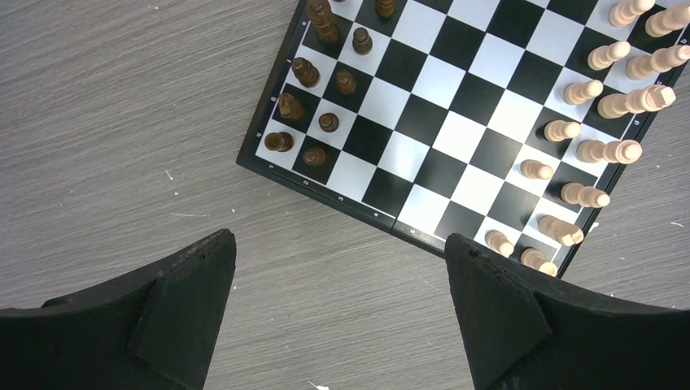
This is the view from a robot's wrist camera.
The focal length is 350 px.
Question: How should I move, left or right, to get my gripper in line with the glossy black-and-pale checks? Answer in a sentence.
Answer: From the hand's current position, the glossy black-and-pale checks is to the right.

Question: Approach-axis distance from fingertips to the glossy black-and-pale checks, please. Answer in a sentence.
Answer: Along where the gripper points, the separation between its tips and the glossy black-and-pale checks is 139 mm.

